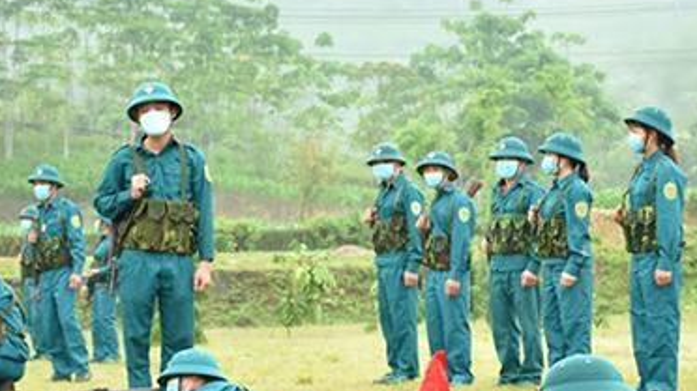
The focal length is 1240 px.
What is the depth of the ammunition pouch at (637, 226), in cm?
891.4
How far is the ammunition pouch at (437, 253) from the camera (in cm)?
1158.6
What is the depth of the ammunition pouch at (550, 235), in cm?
1033.2
